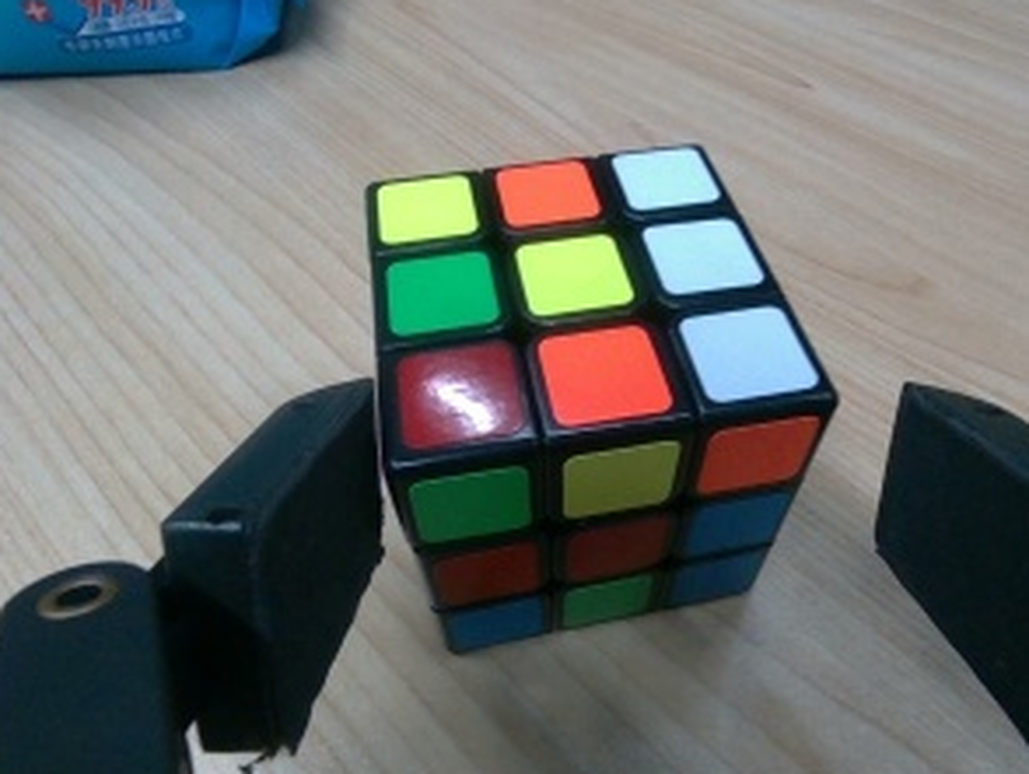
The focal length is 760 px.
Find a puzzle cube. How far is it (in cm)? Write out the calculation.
Position in the image: (603, 394)
Edges: (381, 426), (806, 337)
Span in the image = sqrt((806 - 381)^2 + (426 - 337)^2) = 434 px
Physical span ≈ 4.5 cm
Depth = focal length * physical span / span in the image = 760 * 4.5 / 434 = 7.9 cm
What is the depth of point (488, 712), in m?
0.123
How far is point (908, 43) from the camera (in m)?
0.264
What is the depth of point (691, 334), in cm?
8.1
